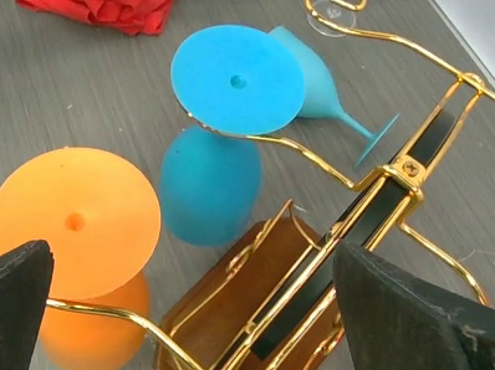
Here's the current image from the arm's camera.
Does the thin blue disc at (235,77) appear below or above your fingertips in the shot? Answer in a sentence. The thin blue disc at (235,77) appears above the fingertips in the shot.
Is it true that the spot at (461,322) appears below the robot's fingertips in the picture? Yes.
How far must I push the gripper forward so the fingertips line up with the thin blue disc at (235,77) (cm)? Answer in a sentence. Depth-wise, along the approach, the thin blue disc at (235,77) lies in front of the fingers by 14.3 centimetres.
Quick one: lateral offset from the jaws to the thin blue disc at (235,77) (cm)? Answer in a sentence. The lateral shift required before the jaws line up with the thin blue disc at (235,77) is 2.4 centimetres right.
